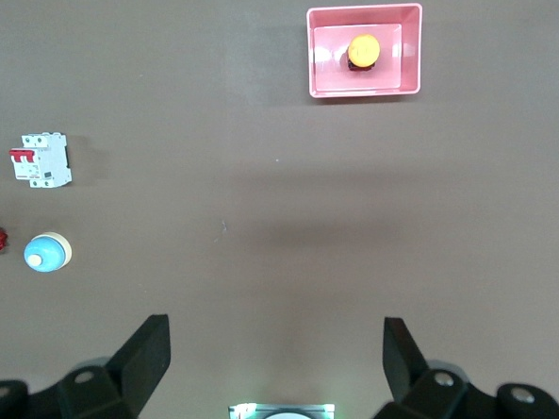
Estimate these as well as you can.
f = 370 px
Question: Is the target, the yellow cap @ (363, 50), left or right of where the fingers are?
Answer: Right.

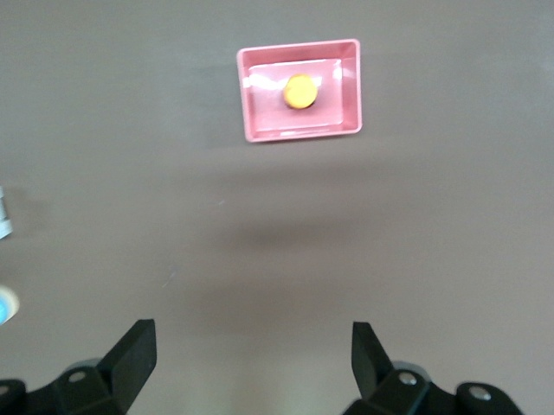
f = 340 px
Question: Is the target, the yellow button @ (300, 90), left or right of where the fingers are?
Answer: Right.

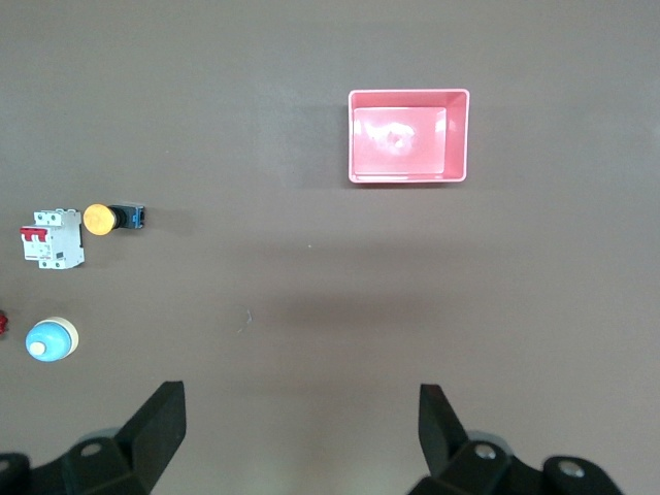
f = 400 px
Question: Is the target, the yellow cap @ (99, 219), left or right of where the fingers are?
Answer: Left.

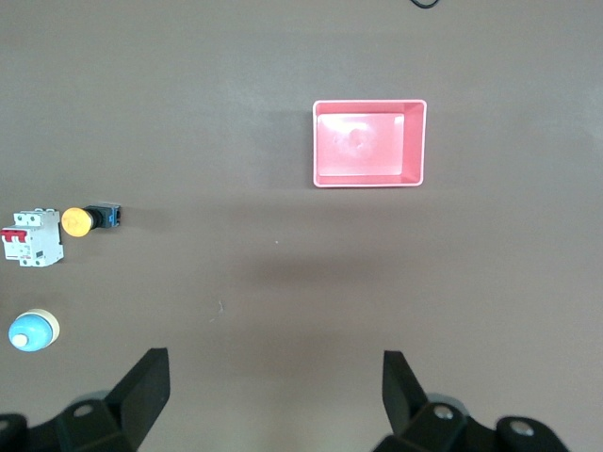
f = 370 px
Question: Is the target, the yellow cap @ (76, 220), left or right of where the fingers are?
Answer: Left.

